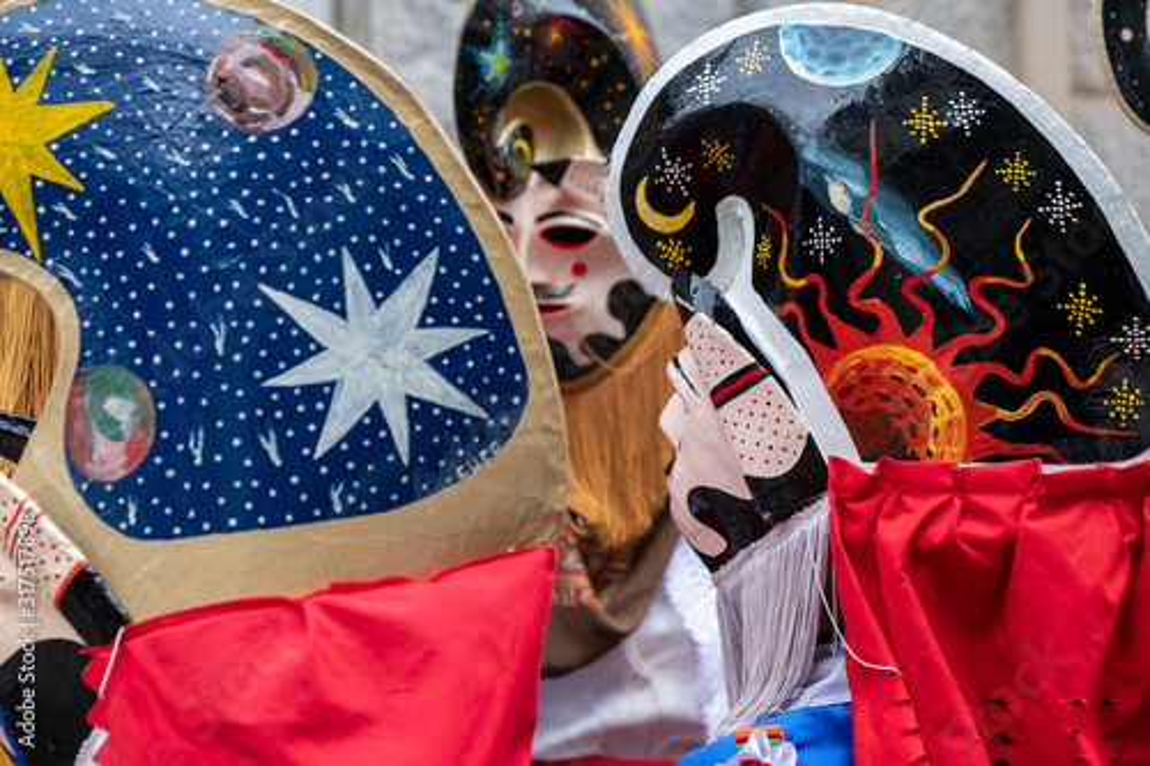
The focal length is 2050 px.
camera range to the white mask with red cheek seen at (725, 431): 1.9 m.
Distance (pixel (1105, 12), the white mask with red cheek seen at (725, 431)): 0.6 m.
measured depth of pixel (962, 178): 1.8 m.
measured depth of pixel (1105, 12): 2.0 m.
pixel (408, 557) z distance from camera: 2.0 m.
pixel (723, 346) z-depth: 1.9 m.
